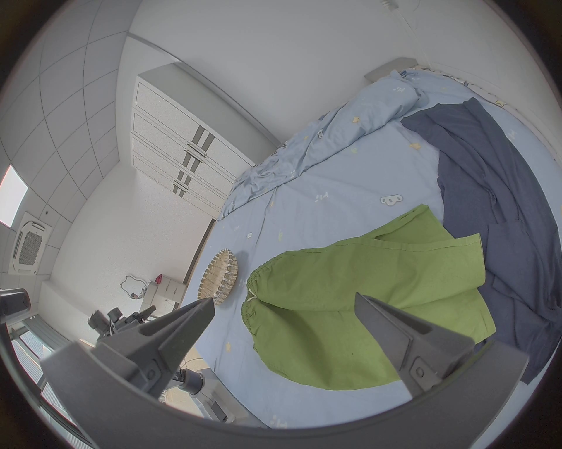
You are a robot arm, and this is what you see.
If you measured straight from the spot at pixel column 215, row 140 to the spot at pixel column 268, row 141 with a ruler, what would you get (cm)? 63.9 centimetres
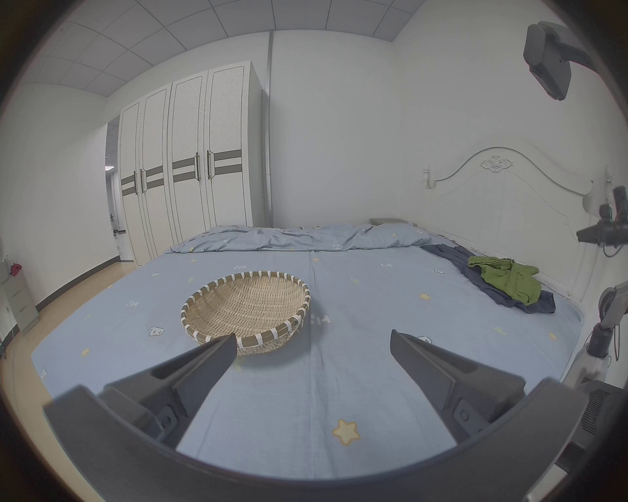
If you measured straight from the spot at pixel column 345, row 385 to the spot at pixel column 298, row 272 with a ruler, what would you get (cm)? 43.3 centimetres
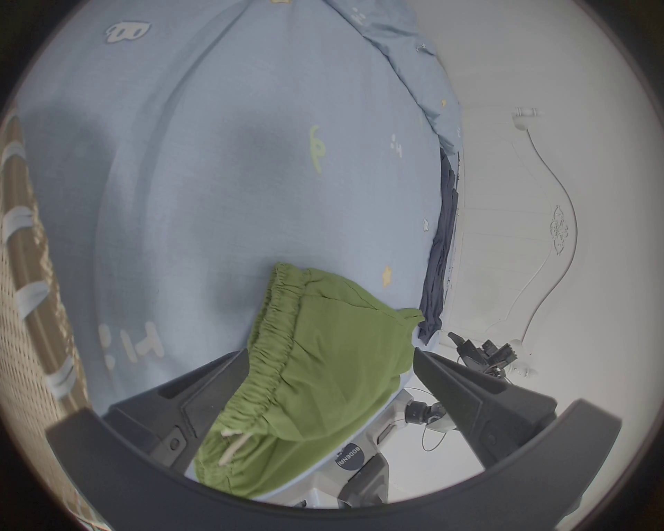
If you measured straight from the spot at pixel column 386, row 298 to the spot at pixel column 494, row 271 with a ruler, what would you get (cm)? 78.3 centimetres
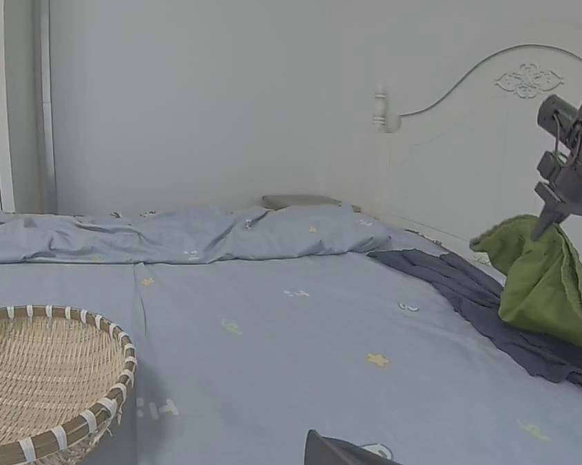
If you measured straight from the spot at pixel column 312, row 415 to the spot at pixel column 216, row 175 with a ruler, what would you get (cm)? 165.8 centimetres
